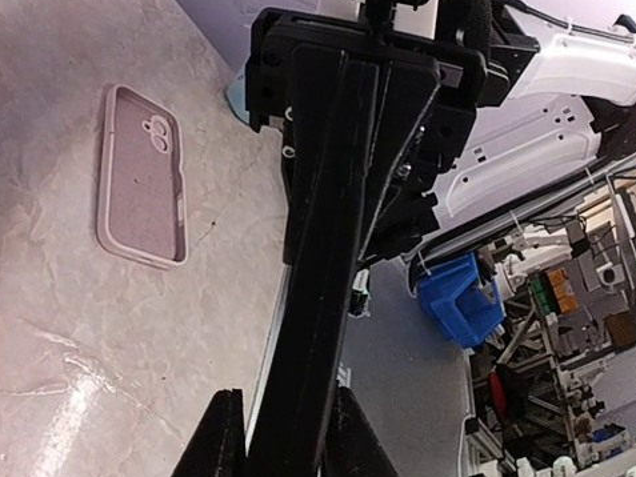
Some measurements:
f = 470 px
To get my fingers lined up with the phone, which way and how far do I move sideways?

100 mm to the left.

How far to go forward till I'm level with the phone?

Approx. 242 mm.

